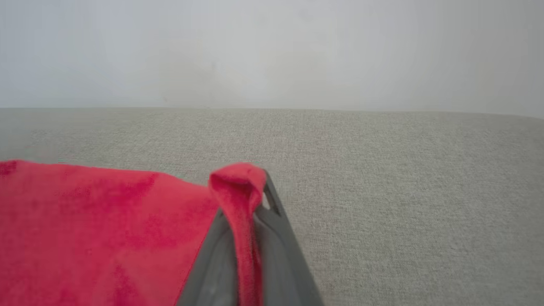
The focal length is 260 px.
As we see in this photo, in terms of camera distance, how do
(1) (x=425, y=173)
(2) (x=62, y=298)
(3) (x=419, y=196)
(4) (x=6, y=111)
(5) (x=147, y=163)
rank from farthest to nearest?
(4) (x=6, y=111) > (5) (x=147, y=163) > (1) (x=425, y=173) > (3) (x=419, y=196) > (2) (x=62, y=298)

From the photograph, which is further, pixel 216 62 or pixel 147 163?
pixel 216 62

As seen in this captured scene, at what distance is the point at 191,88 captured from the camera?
50.5 centimetres

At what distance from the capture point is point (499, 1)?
37.3 centimetres

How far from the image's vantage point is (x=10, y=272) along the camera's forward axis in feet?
0.50

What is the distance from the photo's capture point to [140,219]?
0.581ft

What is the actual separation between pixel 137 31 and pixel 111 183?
14.35 inches

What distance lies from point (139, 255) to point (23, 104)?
0.68 meters

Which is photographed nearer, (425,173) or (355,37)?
(425,173)

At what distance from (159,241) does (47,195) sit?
11.6 centimetres

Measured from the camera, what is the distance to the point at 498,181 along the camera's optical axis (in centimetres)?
20.6

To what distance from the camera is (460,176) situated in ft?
0.69

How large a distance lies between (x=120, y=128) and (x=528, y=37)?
593mm

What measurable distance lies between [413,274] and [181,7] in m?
0.47

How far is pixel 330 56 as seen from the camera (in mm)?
444

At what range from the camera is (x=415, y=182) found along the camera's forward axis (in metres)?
0.20

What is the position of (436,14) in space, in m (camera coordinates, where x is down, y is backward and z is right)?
(-0.203, -0.394, 0.242)

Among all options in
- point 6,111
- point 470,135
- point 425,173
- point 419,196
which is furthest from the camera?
point 6,111

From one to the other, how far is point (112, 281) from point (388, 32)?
46.7 cm

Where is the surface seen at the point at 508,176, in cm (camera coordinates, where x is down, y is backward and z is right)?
(1.9, -21.1, 19.4)

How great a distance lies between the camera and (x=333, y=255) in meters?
0.15

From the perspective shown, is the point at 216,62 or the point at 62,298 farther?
the point at 216,62

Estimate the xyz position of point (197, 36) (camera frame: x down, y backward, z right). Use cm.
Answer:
(-20.1, -44.7, -12.8)
